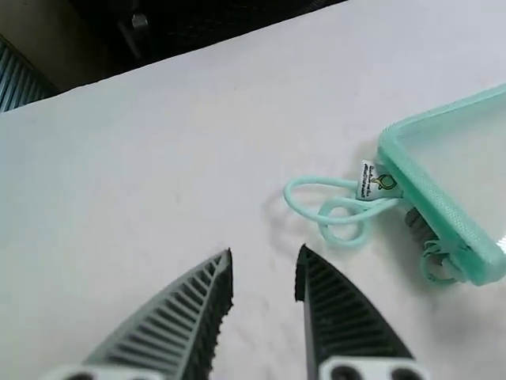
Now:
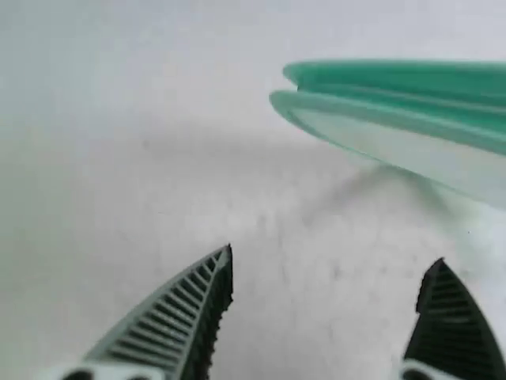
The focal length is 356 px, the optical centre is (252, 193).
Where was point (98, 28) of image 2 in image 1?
[135, 106]
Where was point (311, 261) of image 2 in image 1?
[396, 293]
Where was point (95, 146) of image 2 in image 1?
[130, 206]
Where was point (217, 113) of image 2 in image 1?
[251, 150]
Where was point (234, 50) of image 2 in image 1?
[262, 91]
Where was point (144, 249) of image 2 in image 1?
hidden
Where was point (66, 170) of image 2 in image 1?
[101, 235]
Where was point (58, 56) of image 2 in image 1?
[100, 135]
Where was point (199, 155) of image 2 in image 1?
[236, 193]
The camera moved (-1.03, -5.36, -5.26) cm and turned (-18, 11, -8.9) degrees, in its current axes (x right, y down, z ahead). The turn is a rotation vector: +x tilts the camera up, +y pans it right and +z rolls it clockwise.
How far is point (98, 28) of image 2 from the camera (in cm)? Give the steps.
Same point in image 1: (135, 106)
Lens distortion: small
Corrected for the turn = (135, 106) rotated by (18, -11, 8.9) degrees = (56, -72)
Disparity in y = -72 − 28 = -100 px
Pixels from centre = -72 − 193 = -265 px
Depth = (focal length × move down − pixels from centre × move ahead) / disparity = (356 × (-5.36) − (-265) × (-5.26)) / (-100) = (-1908.16 − 1393.9) / (-100) = -3302.06 / (-100) = 33.0 cm
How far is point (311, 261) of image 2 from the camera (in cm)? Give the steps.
Same point in image 1: (396, 293)
Lens distortion: small
Corrected for the turn = (396, 293) rotated by (18, -11, 8.9) degrees = (310, 191)
Disparity in y = 191 − 261 = -70 px
Pixels from centre = 191 − 193 = -2 px
Depth = (focal length × move down − pixels from centre × move ahead) / disparity = (356 × (-5.36) − (-2) × (-5.26)) / (-70) = (-1908.16 − 10.52) / (-70) = -1918.68 / (-70) = 27.4 cm
